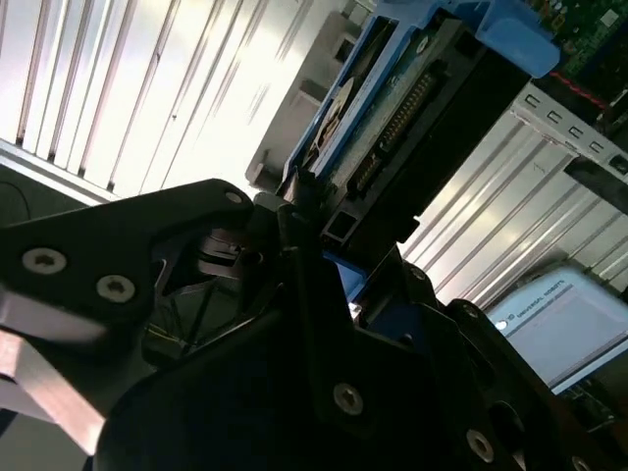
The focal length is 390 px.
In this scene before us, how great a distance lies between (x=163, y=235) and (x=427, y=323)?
2.56 inches

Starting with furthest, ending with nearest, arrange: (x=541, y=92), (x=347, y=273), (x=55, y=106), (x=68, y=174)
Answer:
(x=68, y=174) → (x=55, y=106) → (x=541, y=92) → (x=347, y=273)

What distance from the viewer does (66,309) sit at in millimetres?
61

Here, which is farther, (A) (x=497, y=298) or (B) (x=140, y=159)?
(A) (x=497, y=298)

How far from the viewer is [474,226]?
0.531 m

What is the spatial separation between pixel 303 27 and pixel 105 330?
425mm

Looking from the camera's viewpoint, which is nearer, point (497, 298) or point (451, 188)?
point (451, 188)

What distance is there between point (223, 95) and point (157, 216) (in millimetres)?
406

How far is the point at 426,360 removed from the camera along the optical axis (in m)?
0.086

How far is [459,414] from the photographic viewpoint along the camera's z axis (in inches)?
2.84

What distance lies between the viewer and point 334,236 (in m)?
0.123

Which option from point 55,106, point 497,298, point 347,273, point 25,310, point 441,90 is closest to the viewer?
point 25,310

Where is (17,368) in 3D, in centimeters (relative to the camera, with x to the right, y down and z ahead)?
(-5.1, 2.3, 6.7)

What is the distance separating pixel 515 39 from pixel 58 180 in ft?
1.892

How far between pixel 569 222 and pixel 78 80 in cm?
64.8

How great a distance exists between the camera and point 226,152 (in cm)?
49.2

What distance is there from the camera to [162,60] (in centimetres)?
43.7

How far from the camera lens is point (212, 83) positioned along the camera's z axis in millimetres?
449

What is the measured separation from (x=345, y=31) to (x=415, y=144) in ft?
1.155

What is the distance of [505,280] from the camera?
1.887 ft

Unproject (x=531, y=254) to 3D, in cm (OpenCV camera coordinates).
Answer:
(31.2, 3.0, 55.1)

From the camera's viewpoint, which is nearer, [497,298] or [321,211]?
[321,211]

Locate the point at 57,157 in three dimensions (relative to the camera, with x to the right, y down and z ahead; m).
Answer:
(-0.333, -0.100, 0.503)
